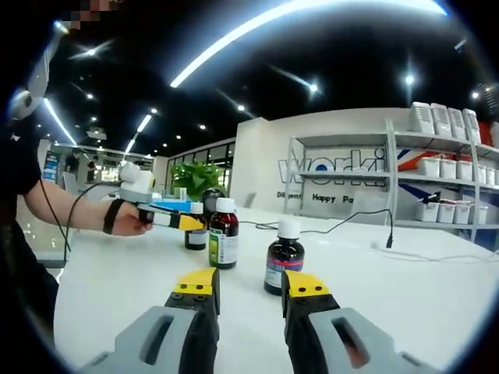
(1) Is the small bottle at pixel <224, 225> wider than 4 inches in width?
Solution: no
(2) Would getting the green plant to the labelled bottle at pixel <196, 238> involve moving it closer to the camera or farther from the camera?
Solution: closer
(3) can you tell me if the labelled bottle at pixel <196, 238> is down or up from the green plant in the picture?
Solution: down
